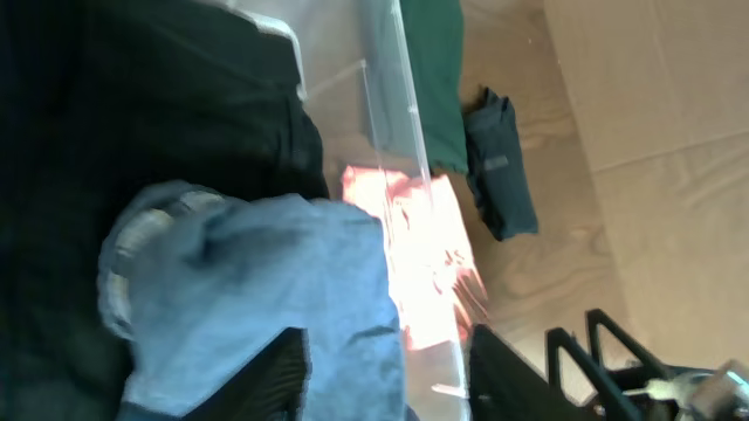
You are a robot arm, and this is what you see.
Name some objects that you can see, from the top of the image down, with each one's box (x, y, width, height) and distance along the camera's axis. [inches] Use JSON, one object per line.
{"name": "black cloth", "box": [0, 0, 328, 421], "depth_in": 8.7}
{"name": "dark green cloth", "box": [400, 0, 68, 173], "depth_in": 18.4}
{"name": "black cloth", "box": [465, 89, 73, 152], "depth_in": 19.6}
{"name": "pink folded cloth", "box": [343, 166, 144, 184], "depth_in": 15.3}

